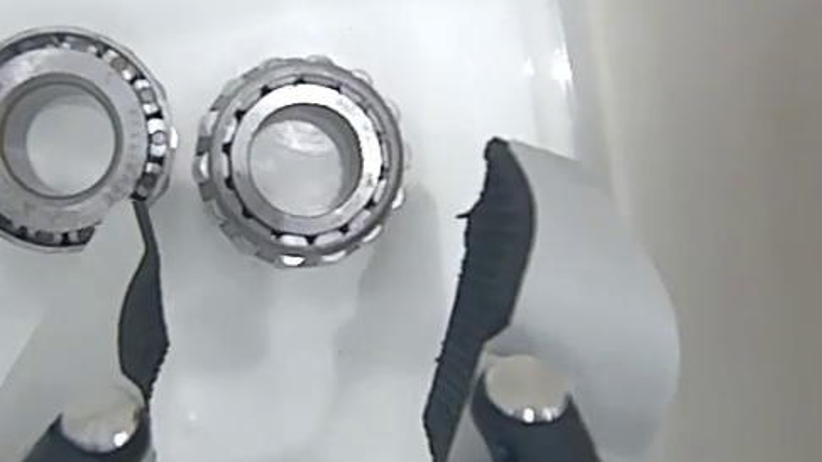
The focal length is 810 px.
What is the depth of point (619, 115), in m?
0.146
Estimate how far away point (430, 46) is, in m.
0.151
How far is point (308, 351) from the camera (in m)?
0.153
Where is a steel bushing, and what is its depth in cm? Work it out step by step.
Pixel: (300, 158)
Edge pixels: (233, 83), (368, 239)
Span in the image = √((368 − 233)² + (239 − 83)²) = 206 px
True span ≈ 3.6 cm
Depth = focal length × true span ÷ span in the image = 810 × 3.6 ÷ 206 = 14.2 cm
